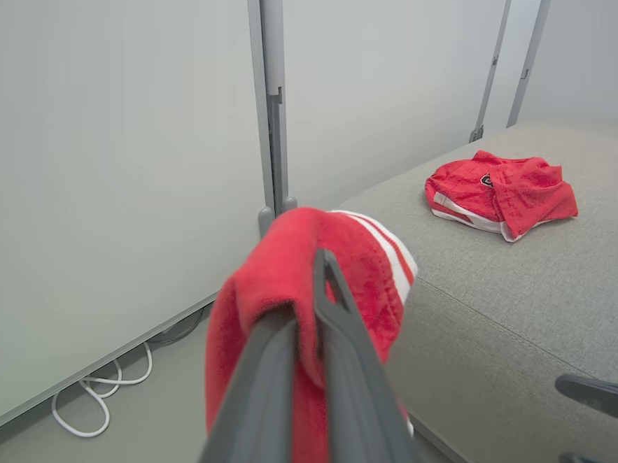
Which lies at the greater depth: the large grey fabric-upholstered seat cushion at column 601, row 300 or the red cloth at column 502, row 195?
red cloth
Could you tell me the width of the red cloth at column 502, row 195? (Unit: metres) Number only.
0.179
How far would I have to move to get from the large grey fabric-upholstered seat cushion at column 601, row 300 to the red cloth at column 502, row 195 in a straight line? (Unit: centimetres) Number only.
16.7
